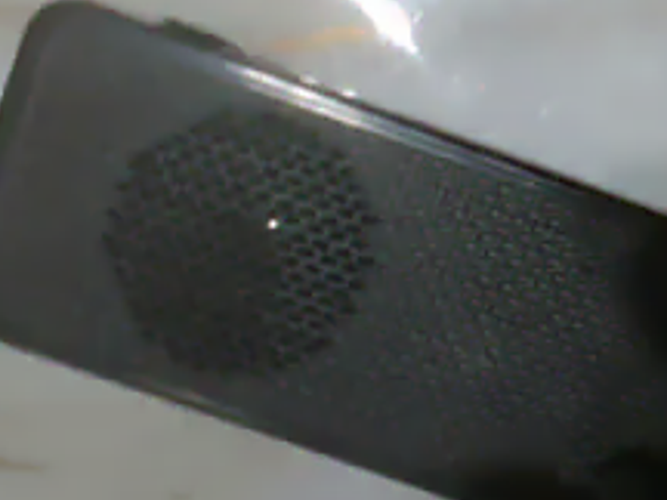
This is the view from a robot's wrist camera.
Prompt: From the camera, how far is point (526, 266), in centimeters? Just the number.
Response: 23.8

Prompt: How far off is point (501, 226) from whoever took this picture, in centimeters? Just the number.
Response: 23.8

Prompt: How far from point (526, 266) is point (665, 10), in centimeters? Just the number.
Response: 7.7

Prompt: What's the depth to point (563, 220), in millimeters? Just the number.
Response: 236

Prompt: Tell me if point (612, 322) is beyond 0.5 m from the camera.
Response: No.

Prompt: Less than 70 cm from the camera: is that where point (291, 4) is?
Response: Yes.

